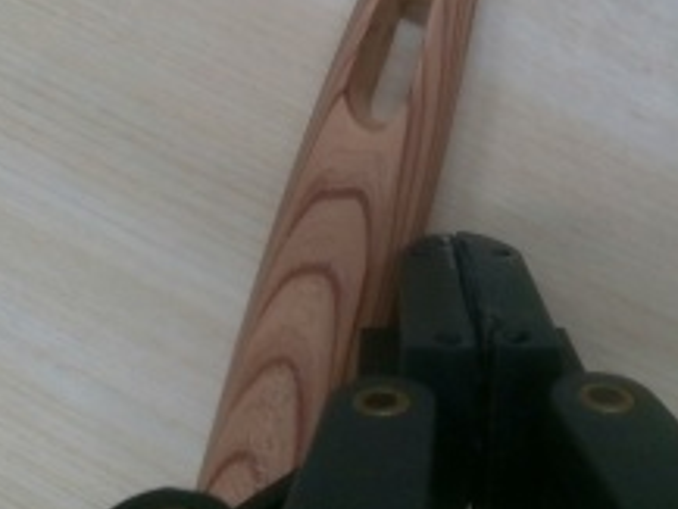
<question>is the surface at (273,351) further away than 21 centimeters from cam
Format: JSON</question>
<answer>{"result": false}</answer>
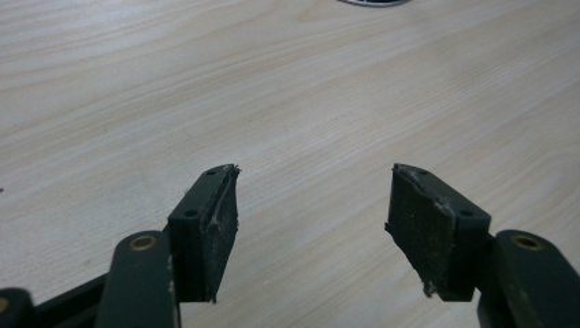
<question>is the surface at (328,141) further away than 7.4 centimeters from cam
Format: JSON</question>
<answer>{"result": true}</answer>
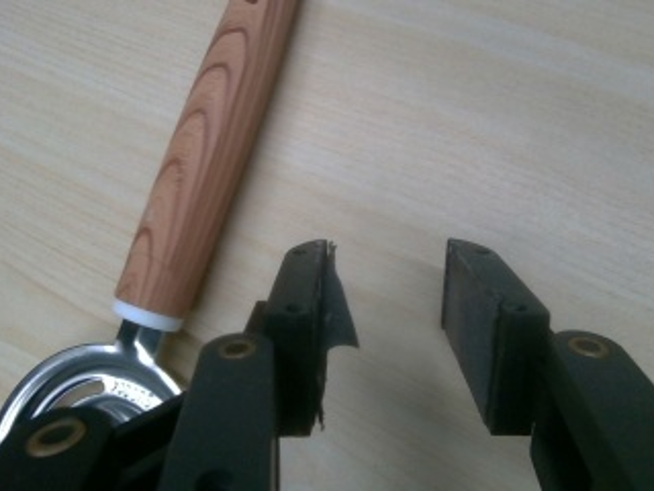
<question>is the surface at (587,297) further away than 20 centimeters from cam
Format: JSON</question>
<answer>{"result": false}</answer>
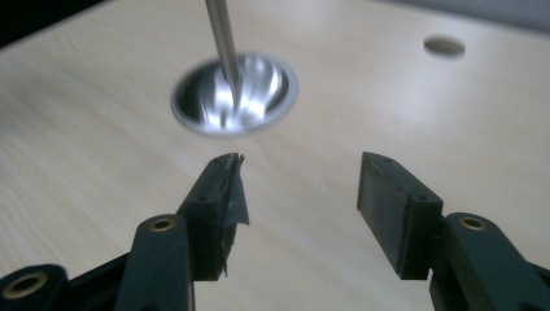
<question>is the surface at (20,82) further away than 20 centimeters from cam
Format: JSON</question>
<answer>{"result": true}</answer>
